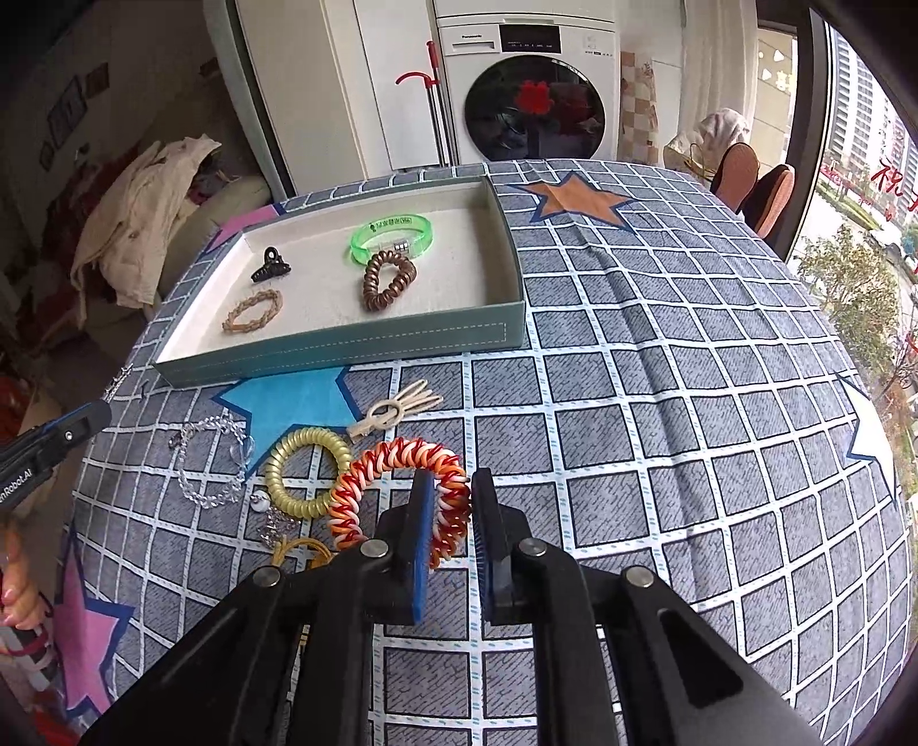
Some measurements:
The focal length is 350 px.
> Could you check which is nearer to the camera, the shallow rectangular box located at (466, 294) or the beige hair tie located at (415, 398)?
Measured from the camera, the closer of the shallow rectangular box located at (466, 294) and the beige hair tie located at (415, 398) is the beige hair tie.
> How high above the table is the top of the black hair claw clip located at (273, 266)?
The top of the black hair claw clip located at (273, 266) is 0.024 m above the table.
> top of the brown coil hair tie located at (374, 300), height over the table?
Measured up from the table, the highest point of the brown coil hair tie located at (374, 300) is at 0.023 m.
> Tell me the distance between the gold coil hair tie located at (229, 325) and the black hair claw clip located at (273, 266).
Straight-line distance, the gold coil hair tie located at (229, 325) to the black hair claw clip located at (273, 266): 0.075 m.
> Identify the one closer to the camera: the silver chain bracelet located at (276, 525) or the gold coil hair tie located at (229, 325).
In the depth comparison of the silver chain bracelet located at (276, 525) and the gold coil hair tie located at (229, 325), the closer one is the silver chain bracelet.
